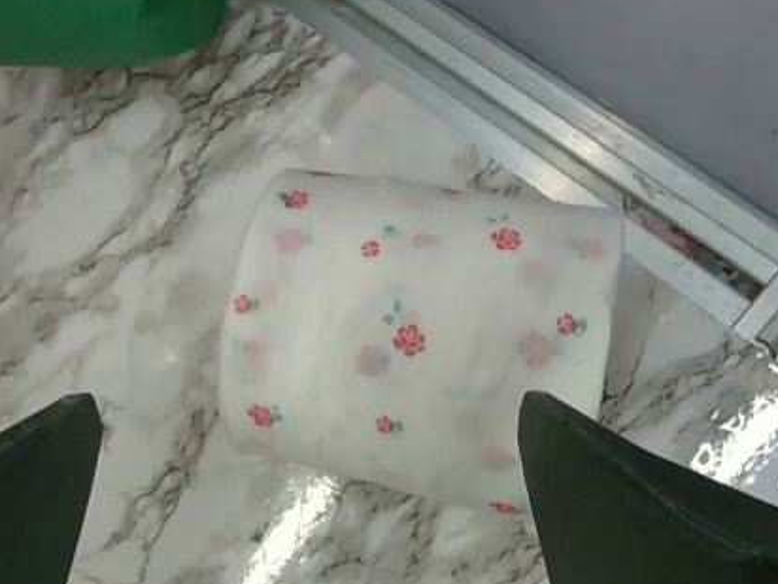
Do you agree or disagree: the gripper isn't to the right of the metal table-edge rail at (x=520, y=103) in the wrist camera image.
agree
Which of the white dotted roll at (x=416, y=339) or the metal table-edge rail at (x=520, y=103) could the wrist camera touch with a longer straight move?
the metal table-edge rail
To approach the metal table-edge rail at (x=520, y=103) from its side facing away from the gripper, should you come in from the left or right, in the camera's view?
right
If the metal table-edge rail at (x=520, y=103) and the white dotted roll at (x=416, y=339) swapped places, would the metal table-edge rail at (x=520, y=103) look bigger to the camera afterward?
yes
